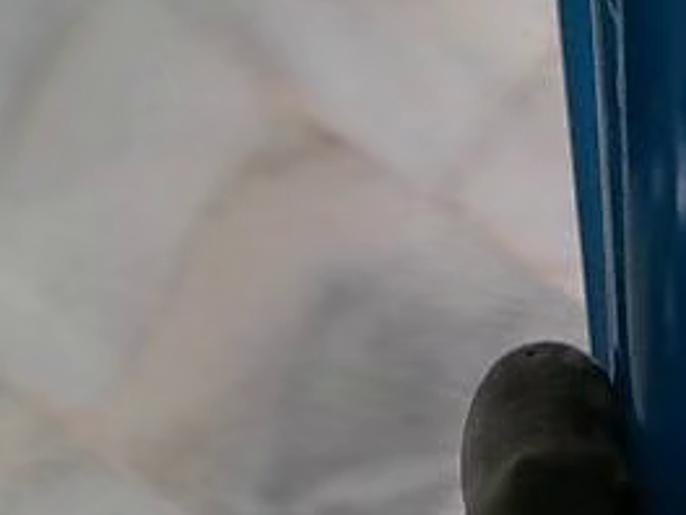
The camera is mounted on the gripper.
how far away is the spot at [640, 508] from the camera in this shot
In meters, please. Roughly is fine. 0.06 m.
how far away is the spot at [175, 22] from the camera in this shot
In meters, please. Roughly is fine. 0.71 m.
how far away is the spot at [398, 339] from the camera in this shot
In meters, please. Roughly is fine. 0.65 m.
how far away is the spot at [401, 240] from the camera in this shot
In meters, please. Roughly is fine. 0.66 m.
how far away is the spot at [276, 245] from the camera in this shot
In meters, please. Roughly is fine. 0.67 m.
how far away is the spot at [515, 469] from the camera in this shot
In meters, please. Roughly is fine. 0.07 m.
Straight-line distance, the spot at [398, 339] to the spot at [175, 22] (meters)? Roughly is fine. 0.26 m.
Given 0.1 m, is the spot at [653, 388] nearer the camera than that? Yes.
